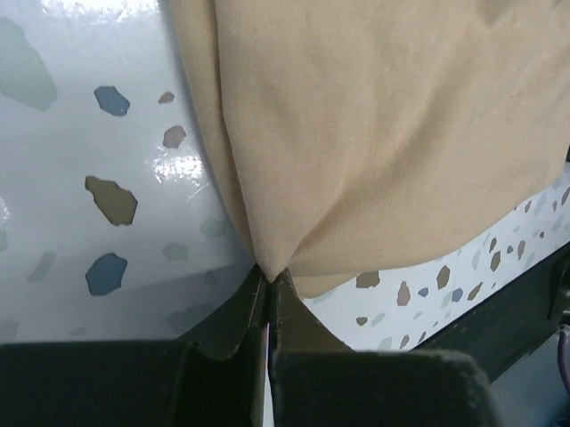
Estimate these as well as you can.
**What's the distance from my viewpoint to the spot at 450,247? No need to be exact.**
Approximately 21 centimetres

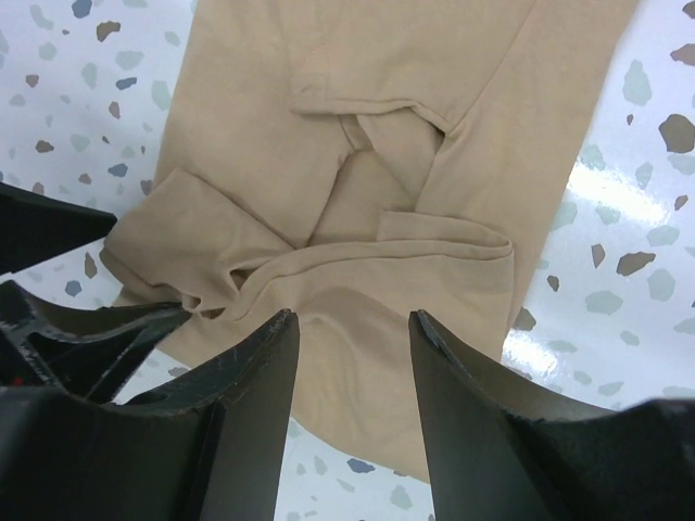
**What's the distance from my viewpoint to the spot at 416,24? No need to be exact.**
Approximately 22 centimetres

